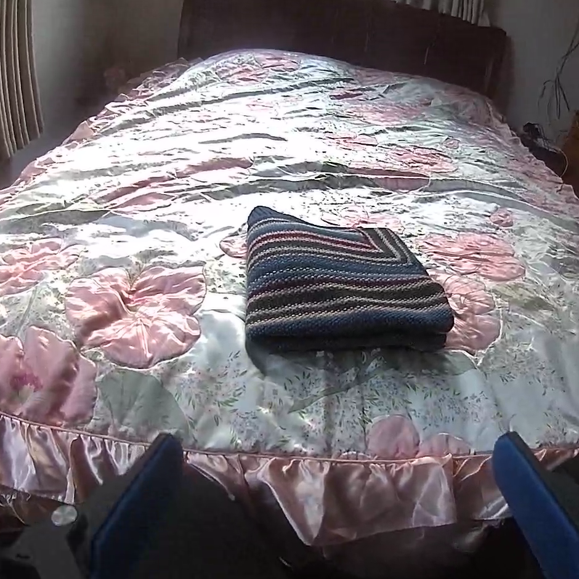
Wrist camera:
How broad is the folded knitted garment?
Width-wise, the folded knitted garment comes in at 10.3 inches.
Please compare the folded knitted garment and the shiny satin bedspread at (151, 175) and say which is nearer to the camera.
Checking the folded knitted garment against the shiny satin bedspread, the one with less depth is the folded knitted garment.
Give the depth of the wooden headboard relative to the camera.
The range from the camera to the wooden headboard is 59.4 inches.
